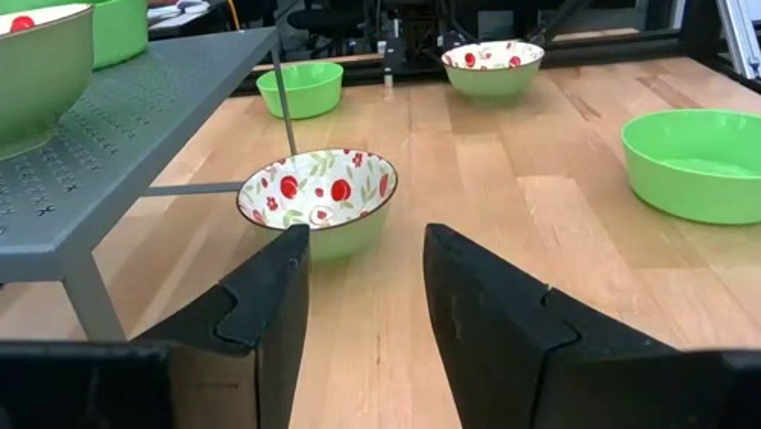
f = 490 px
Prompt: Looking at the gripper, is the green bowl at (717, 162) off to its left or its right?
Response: Pretty sure it's right.

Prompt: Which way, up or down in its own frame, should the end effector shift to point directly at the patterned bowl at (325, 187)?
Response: It's down.

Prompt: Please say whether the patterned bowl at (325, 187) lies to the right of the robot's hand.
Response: No.

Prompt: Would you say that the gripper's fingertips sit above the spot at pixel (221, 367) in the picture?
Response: Yes.

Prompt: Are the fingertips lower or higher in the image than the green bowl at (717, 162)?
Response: In the image, the fingertips appear lower than the green bowl at (717, 162).

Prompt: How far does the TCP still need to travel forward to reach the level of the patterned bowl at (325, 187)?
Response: It's 297 mm.

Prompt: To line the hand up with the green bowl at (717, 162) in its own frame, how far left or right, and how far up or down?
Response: Shift 320 mm right and 85 mm down.

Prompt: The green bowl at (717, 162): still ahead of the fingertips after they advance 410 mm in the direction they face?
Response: No.

